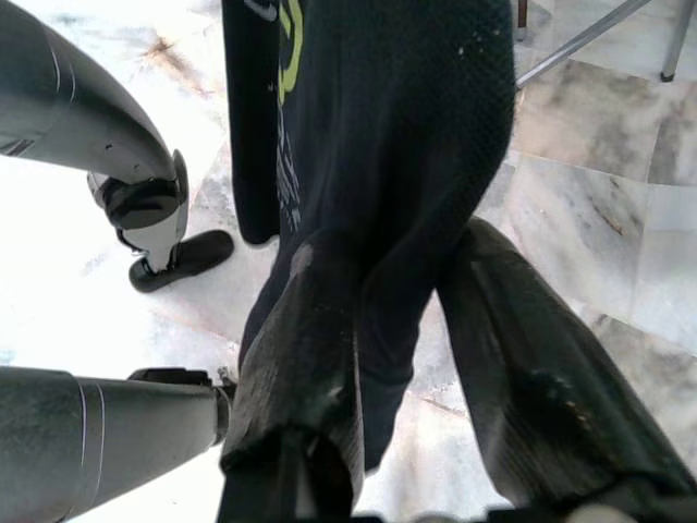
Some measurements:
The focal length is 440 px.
how about the spot at (628, 318), is it farther than 20 inches from the camera
True or false? Answer: true
Of the spot at (578, 223) and the spot at (16, 58), which lies nearer to the camera? Answer: the spot at (16, 58)
Between the spot at (123, 467) and the spot at (624, 287), which is nearer the lens? Answer: the spot at (123, 467)
How far into the scene is the spot at (52, 208), counting from the camera? Answer: 32.4 inches
Quick sanity check: the spot at (195, 55) more than 52 inches out from the camera? True or false? Answer: false
How far from the spot at (628, 318) is the spot at (123, 467)? Answer: 36.5 inches
